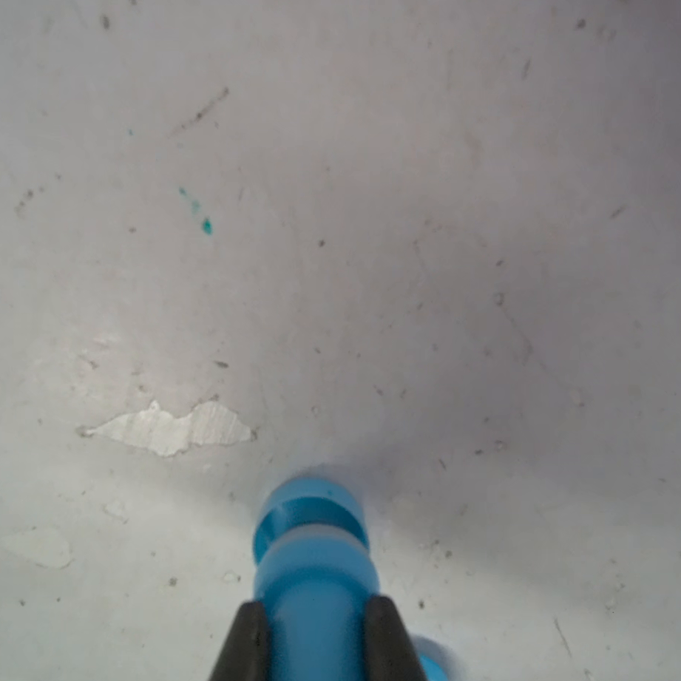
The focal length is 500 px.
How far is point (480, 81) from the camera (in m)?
0.094
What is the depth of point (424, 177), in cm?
9.9
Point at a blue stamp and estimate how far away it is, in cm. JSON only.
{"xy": [316, 679], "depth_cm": 7.6}
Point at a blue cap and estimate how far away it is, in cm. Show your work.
Position in the image: (308, 506)
Opposite edges: (259, 522), (362, 513)
Apparent size = √((362 - 259)² + (522 - 513)²) = 103 px
Actual size ≈ 2.4 cm
Distance = focal length · actual size / apparent size = 500 · 2.4 / 103 = 11.7 cm
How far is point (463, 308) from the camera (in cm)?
10.6
